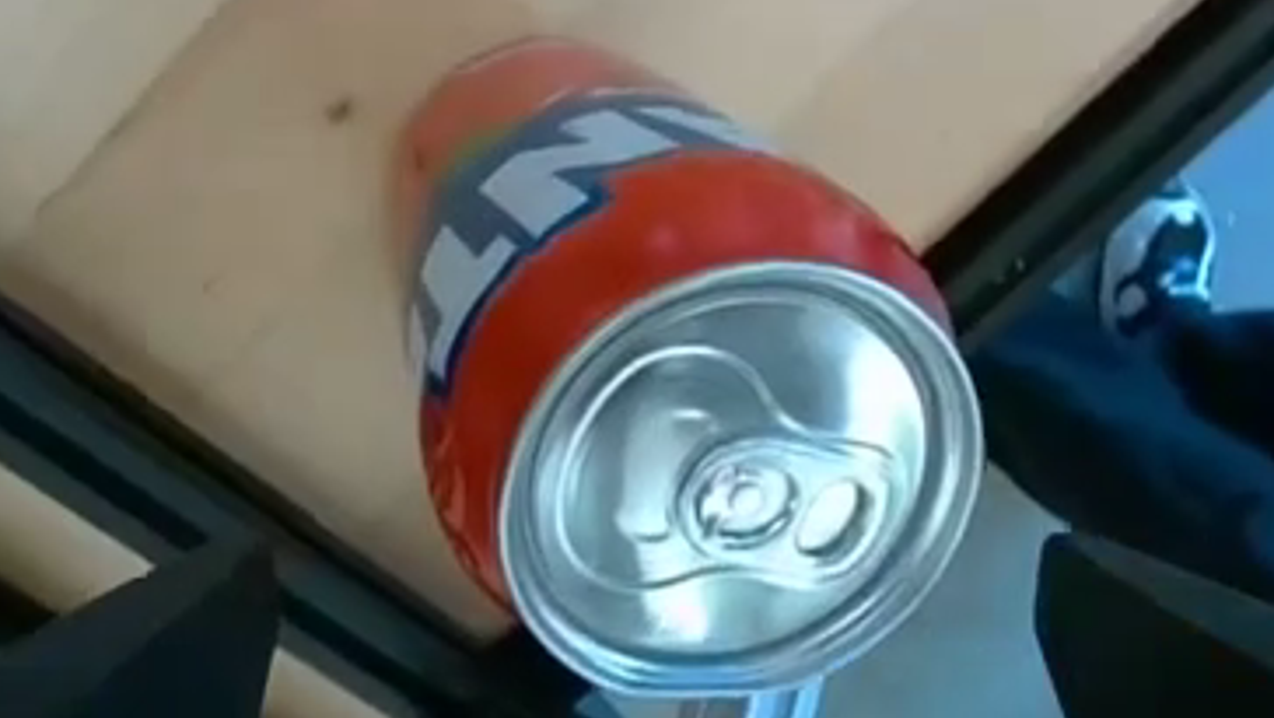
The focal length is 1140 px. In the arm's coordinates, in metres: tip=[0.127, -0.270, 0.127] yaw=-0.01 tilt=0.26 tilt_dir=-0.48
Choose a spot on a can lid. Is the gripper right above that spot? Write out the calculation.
Can lid: at (743, 467)
Spot straight below the gripper: (613, 499)
Error right in the image ≈ 0.014 m
Error up in the image ≈ 0.003 m
Image right, in the arm's axes = (cos(yaw), sin(yaw)) = (cos(-0.01), sin(-0.01)) = (1.000, -0.010)
Image up, in the arm's axes = (-sin(yaw), cos(yaw)) = (0.010, 1.000)
Move = error right × image right + error up × image up = 0.014 × (1.000, -0.010) + 0.003 × (0.010, 1.000) = (0.014, 0.003) m
Target = tip + move = (0.127, -0.270) + (0.014, 0.003) = (0.141, -0.267) m
Distance to move = √(0.014² + 0.003²) = 0.014 m
Lined up (within 0.02 m)? 0.014 < 0.02, so yes
